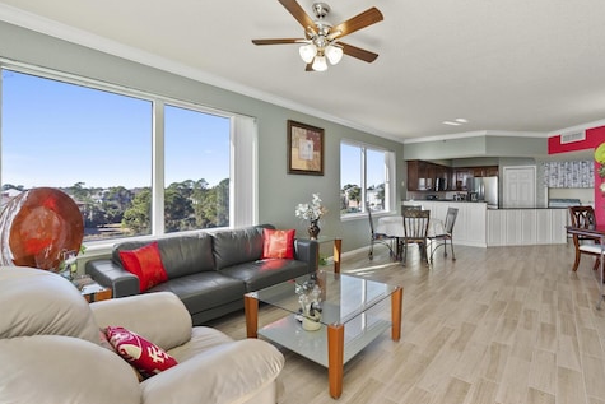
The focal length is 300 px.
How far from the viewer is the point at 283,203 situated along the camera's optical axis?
14.8 ft

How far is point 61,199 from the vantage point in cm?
174

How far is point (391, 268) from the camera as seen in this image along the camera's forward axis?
4.60 meters

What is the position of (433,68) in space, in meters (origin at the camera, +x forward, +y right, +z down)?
(3.03, 1.44, -1.45)

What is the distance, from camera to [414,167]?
721 cm

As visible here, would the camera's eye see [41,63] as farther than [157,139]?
No

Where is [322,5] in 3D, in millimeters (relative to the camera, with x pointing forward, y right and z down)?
(2085, 169, -1371)

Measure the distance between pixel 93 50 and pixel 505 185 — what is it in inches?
324

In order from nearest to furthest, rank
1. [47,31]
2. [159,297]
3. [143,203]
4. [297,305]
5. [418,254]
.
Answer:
[159,297]
[297,305]
[47,31]
[143,203]
[418,254]

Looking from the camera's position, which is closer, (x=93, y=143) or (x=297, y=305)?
(x=297, y=305)

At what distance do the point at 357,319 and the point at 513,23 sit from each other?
8.93 ft

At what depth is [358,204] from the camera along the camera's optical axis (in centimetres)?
604

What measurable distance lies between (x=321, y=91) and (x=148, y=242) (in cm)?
270

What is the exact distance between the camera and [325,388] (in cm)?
186

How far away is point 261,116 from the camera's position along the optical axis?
4.21 meters

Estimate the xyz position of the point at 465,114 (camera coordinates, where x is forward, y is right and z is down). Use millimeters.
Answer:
(4760, 2858, -1521)

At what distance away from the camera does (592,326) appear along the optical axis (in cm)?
230

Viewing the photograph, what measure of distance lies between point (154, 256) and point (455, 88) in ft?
12.8

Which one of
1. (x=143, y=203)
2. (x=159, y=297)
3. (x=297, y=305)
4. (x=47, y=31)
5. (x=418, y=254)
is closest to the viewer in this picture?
(x=159, y=297)

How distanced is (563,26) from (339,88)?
92.6 inches

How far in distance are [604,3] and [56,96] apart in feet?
14.3

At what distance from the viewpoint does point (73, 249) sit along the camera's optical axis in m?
1.89

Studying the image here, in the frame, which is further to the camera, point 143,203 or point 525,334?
point 143,203
